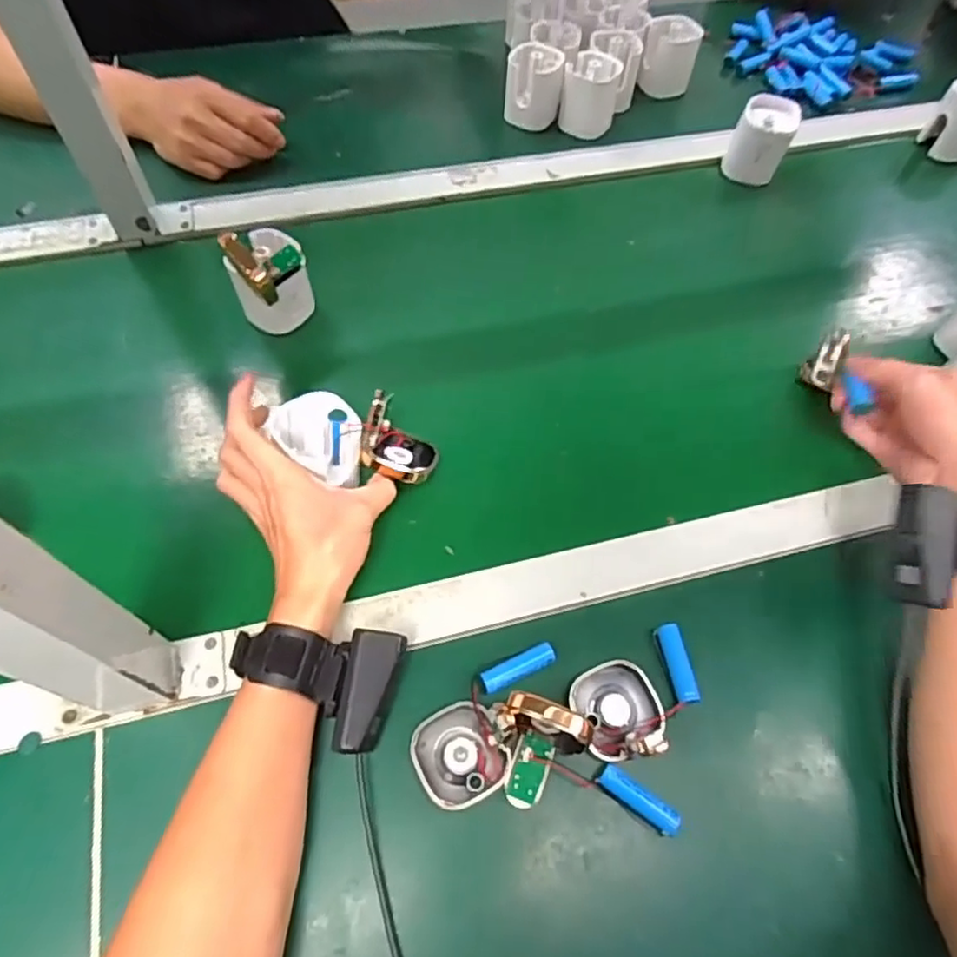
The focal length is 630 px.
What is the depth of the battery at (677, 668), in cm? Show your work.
Opposite edges: (664, 624), (691, 704)
Actual size ~ 5.5 cm
Size in the image = sqrt((691 - 664)**2 + (704 - 624)**2) = 84 px
Distance from the camera = focal length * actual size / size in the image = 630 * 5.5 / 84 = 41.2 cm
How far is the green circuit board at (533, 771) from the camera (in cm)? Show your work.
Opposite edges: (542, 734), (517, 808)
Actual size ~ 4.6 cm
Size in the image = sqrt((542 - 517)**2 + (808 - 734)**2) = 78 px
Distance from the camera = focal length * actual size / size in the image = 630 * 4.6 / 78 = 37.2 cm
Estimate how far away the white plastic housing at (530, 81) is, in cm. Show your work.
Opposite edges: (538, 42), (527, 131)
Actual size ~ 10.1 cm
Size in the image = sqrt((538 - 527)**2 + (131 - 42)**2) = 90 px
Distance from the camera = focal length * actual size / size in the image = 630 * 10.1 / 90 = 70.7 cm
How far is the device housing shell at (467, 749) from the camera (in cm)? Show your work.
Opposite edges: (434, 713), (486, 798)
Actual size ~ 5.9 cm
Size in the image = sqrt((486 - 434)**2 + (798 - 713)**2) = 100 px
Distance from the camera = focal length * actual size / size in the image = 630 * 5.9 / 100 = 37.2 cm
